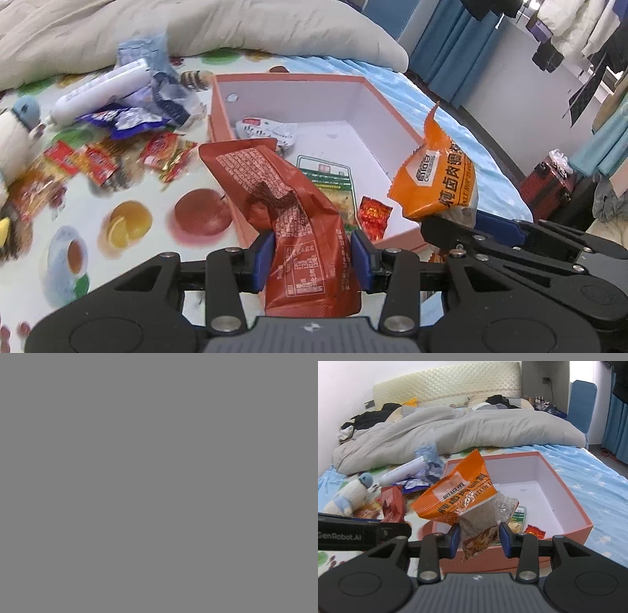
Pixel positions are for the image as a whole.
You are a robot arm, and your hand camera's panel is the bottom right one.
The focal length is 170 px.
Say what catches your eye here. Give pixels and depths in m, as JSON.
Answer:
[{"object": "orange seasoning packet", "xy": [457, 493], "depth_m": 0.153}]

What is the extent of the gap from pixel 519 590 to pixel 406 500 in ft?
1.951

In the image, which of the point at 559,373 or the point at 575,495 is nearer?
the point at 575,495

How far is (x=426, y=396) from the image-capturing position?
1.735 metres

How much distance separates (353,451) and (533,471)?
3.414 feet

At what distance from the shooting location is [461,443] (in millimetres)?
821

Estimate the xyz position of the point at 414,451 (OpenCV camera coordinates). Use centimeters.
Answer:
(-28.1, -17.2, 77.2)

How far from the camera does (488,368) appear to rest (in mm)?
1608

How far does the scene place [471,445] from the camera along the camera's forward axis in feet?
2.708

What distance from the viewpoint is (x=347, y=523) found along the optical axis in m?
0.088

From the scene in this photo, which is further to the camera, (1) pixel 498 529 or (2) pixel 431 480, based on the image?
(2) pixel 431 480

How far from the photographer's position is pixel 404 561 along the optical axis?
0.074 meters

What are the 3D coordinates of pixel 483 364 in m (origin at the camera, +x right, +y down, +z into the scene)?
(0.114, -1.422, 1.582)

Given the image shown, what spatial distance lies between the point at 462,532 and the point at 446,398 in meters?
1.980

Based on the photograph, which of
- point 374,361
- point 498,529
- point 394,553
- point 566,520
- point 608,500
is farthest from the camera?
point 374,361

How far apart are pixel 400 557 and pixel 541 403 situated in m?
2.247

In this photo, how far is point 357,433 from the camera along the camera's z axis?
1222 millimetres

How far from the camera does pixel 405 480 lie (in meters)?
0.663
